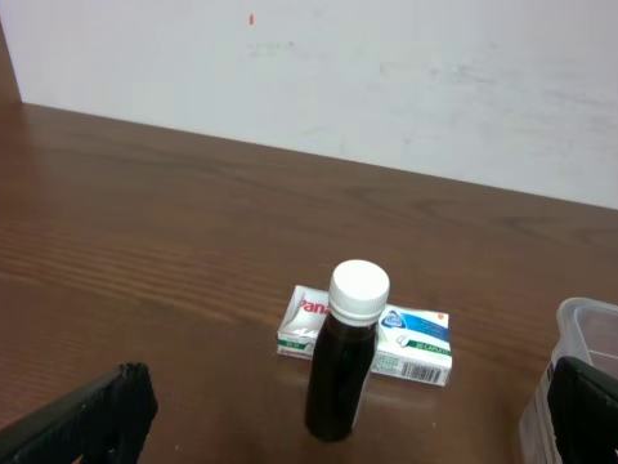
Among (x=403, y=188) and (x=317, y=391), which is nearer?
(x=317, y=391)

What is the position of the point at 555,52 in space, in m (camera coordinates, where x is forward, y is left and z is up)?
(0.489, -0.303, 0.221)

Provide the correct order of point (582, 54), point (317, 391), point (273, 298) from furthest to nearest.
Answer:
1. point (582, 54)
2. point (273, 298)
3. point (317, 391)

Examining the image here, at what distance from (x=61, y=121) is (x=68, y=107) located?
0.050 meters

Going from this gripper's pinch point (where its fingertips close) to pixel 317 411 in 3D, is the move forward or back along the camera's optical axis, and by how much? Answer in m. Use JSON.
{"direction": "forward", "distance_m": 0.147}

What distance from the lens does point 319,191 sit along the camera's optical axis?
527mm

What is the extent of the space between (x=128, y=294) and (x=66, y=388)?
8.9 centimetres

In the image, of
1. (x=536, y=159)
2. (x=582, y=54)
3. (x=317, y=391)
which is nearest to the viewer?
(x=317, y=391)

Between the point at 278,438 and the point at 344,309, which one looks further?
the point at 278,438

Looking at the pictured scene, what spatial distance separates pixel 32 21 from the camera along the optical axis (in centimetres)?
61.4

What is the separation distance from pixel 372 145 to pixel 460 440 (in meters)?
0.428

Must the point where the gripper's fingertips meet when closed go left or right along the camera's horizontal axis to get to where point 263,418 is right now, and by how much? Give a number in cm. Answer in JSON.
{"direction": "left", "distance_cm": 3.4}

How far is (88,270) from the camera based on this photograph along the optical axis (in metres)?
0.367

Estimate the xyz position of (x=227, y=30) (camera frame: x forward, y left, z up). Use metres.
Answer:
(0.563, 0.108, 0.268)

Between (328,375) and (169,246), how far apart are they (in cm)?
23.7

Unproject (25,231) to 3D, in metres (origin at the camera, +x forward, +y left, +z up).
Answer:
(0.405, 0.262, 0.001)

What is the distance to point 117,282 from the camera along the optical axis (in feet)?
1.169

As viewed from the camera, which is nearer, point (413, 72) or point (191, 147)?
point (413, 72)

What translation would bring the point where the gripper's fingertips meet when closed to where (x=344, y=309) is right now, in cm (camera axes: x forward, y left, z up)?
(11.1, -1.1, -0.4)

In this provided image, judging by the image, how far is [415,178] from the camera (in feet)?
1.937

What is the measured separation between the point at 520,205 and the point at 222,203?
394 mm

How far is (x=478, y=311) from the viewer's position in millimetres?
363

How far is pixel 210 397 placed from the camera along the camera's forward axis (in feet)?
0.895

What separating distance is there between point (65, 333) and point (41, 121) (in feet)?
1.470

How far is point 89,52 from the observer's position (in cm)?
61.9

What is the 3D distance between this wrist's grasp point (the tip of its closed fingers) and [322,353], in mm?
131

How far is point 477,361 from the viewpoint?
313mm
